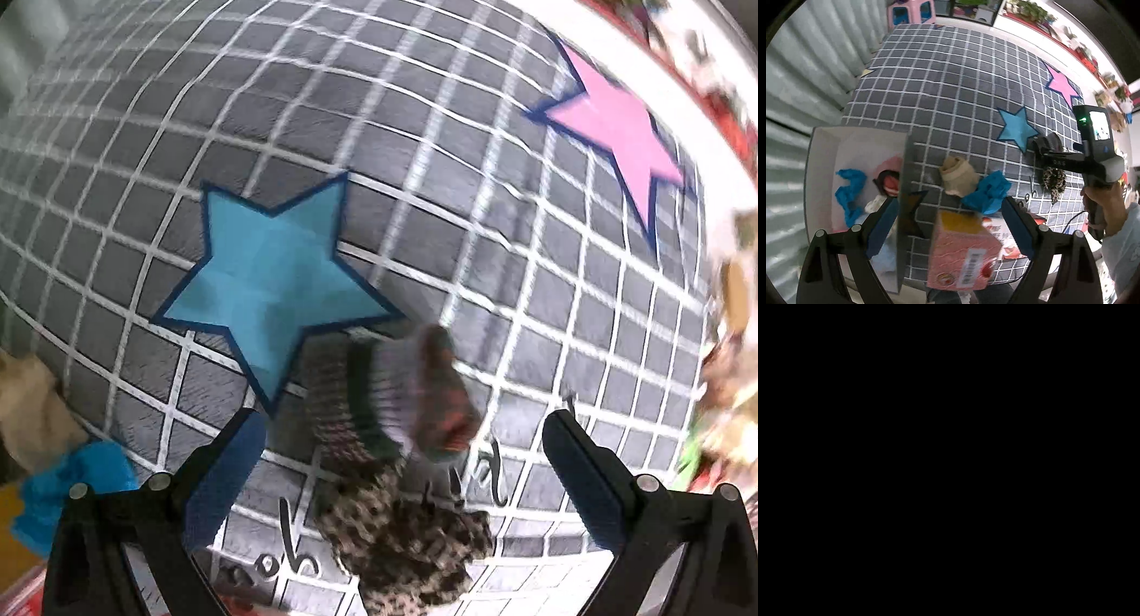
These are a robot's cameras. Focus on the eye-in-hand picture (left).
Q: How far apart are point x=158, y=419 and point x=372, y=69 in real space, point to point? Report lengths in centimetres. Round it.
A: ~25 centimetres.
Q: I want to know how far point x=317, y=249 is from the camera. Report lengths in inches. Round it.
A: ~7 inches.
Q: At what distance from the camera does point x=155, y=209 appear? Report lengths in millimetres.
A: ~163 millimetres.
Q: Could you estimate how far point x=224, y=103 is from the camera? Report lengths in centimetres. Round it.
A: ~17 centimetres.
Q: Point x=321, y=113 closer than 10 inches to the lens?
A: Yes.
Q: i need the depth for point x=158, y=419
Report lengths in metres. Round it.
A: ~0.15 metres.
